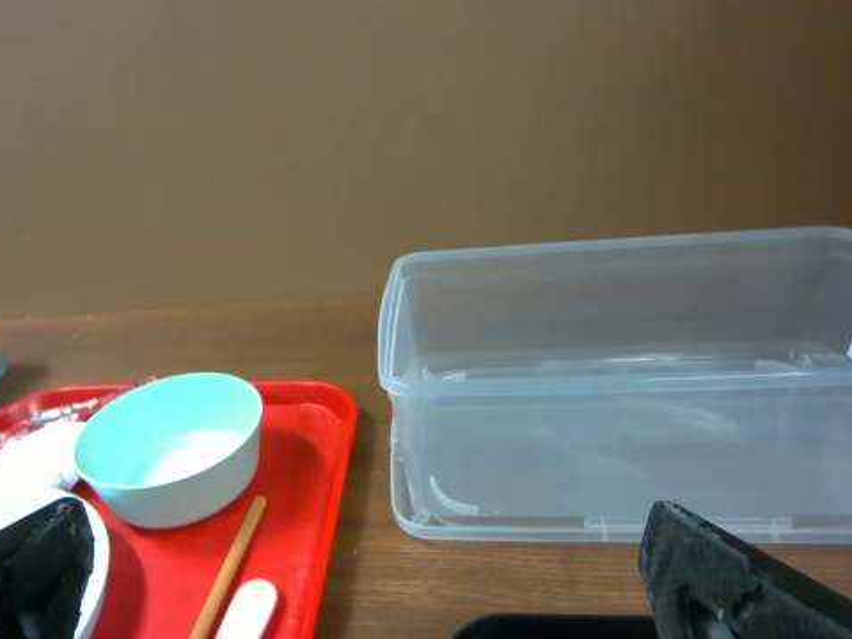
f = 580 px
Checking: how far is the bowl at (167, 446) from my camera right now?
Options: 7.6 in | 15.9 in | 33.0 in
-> 15.9 in
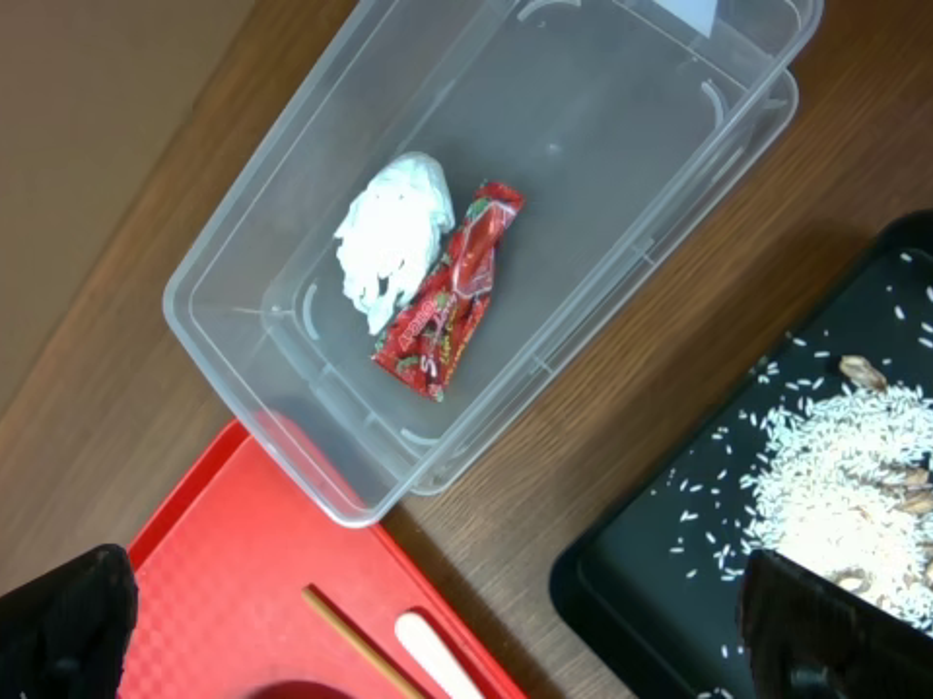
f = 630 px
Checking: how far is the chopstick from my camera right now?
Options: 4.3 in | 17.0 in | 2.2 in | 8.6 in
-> 17.0 in
